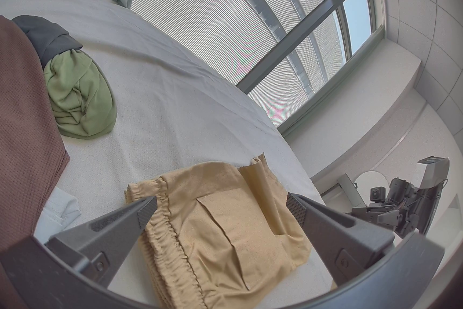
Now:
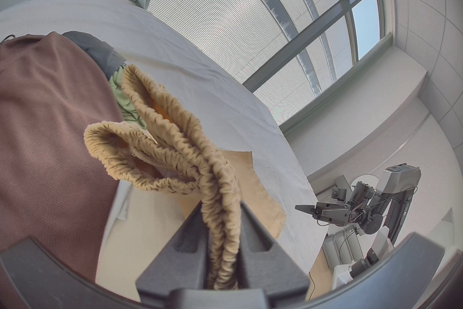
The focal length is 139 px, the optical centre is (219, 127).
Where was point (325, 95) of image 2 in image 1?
[320, 94]
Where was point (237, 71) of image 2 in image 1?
[228, 75]
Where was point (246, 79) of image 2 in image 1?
[237, 82]
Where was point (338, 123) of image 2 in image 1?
[337, 121]
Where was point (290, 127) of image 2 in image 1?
[286, 130]
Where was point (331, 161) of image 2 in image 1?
[333, 160]
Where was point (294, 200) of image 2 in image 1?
hidden
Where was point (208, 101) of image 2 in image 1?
[196, 100]
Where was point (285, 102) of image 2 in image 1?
[281, 102]
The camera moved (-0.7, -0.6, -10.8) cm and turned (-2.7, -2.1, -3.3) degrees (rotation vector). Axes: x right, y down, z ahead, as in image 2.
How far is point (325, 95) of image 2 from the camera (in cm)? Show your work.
Same point in image 1: (320, 94)
Lens distortion: too large to triangulate
Estimated depth ≈ 168.3 cm
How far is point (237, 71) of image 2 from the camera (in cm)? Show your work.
Same point in image 1: (228, 75)
Lens distortion: small
With the camera's turn undone = (228, 75) rotated by (2.7, 2.1, 3.3) degrees = (237, 68)
Disparity in y = 68 - 71 = -3 px, too small to triangulate
Estimated depth ≈ 143.7 cm
